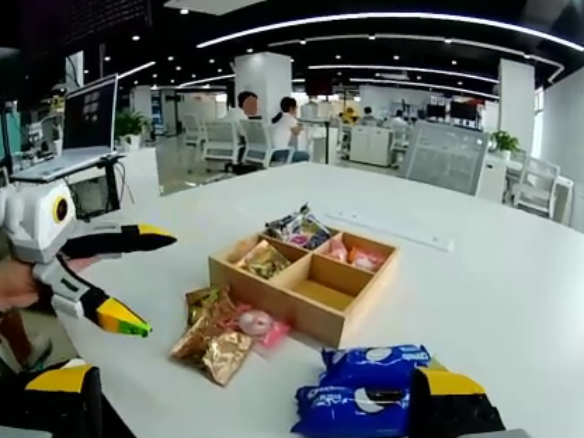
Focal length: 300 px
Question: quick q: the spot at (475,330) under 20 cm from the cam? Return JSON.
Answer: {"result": false}

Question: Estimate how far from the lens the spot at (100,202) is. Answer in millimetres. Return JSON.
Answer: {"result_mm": 1876}

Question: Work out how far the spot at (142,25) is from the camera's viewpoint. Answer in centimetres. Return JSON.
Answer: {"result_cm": 62.3}

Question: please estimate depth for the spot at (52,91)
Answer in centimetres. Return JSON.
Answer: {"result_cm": 379.9}

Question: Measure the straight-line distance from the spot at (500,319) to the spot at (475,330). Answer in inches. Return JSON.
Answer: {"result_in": 2.5}

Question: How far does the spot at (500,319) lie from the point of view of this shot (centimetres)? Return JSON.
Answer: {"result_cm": 33.3}

